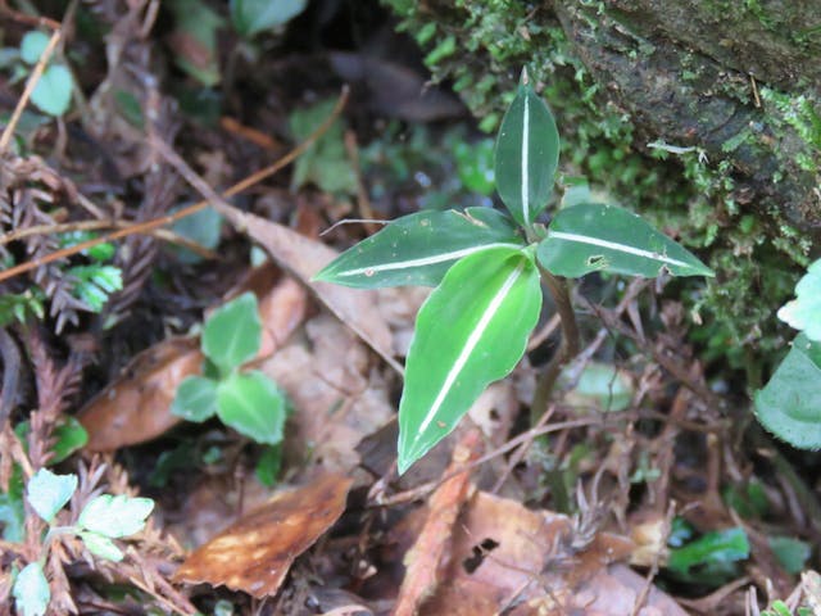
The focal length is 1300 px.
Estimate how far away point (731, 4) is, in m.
0.23
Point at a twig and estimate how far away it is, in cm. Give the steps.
Pixel: (485, 458)
Endpoints: (372, 504), (598, 417)
Size in the image = sqrt((598 - 372)**2 + (504 - 417)**2) = 242 px
Actual size ~ 5.0 cm
Distance from the camera = focal length * actual size / size in the image = 1300 * 5.0 / 242 = 26.9 cm
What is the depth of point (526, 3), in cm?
26.3
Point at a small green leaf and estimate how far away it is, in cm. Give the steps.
Pixel: (466, 343)
Endpoints: (399, 471), (520, 250)
Size in the image = sqrt((520 - 399)**2 + (471 - 250)**2) = 252 px
Actual size ~ 4.3 cm
Distance from the camera = focal length * actual size / size in the image = 1300 * 4.3 / 252 = 22.2 cm
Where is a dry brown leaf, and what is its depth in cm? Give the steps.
Pixel: (176, 362)
Endpoints: (86, 447), (299, 285)
Size in the image = sqrt((299 - 86)**2 + (447 - 285)**2) = 268 px
Actual size ~ 6.2 cm
Distance from the camera = focal length * actual size / size in the image = 1300 * 6.2 / 268 = 30.1 cm
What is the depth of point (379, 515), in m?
0.28
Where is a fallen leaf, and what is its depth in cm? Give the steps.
Pixel: (307, 267)
Endpoints: (221, 200), (402, 368)
Size in the image = sqrt((402 - 221)**2 + (368 - 200)**2) = 247 px
Actual size ~ 6.0 cm
Distance from the camera = focal length * actual size / size in the image = 1300 * 6.0 / 247 = 31.6 cm
